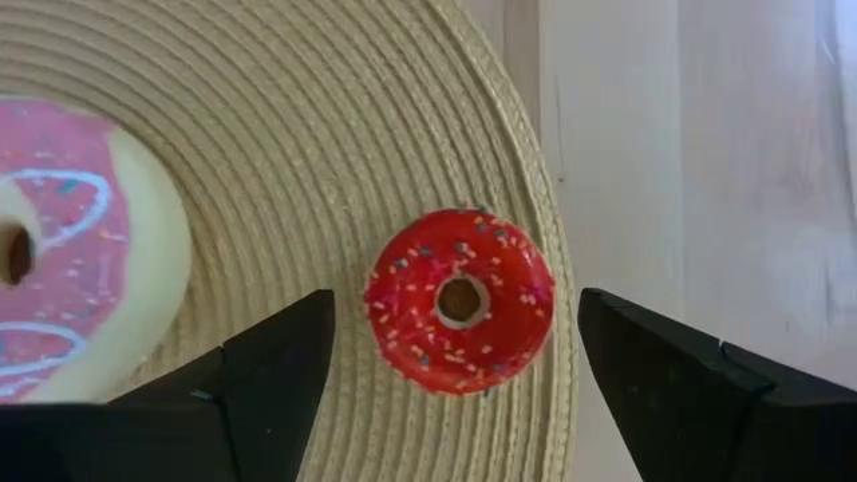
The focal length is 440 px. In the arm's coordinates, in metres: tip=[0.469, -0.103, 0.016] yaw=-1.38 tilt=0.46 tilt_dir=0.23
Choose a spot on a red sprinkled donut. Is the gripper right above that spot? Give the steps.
Red sprinkled donut: pixel (459, 300)
Spot straight below the gripper: (468, 310)
Offset right in the image ≈ -0.002 m
Offset up in the image ≈ 0.002 m
Image right, in the arm's axes = (cos(yaw), sin(yaw)) = (cos(-1.38), sin(-1.38)) = (0.190, -0.982)
Image up, in the arm's axes = (-sin(yaw), cos(yaw)) = (0.982, 0.190)
Move = offset right * image right + offset up * image up = -0.002 * (0.190, -0.982) + 0.002 * (0.982, 0.190) = (0.002, 0.002) m
Target = tip + move = (0.469, -0.103) + (0.002, 0.002) = (0.471, -0.101) m
Distance to move = sqrt(0.002^2 + 0.002^2) = 0.003 m
Lined up (within 0.02 m)? 0.003 < 0.02, so yes
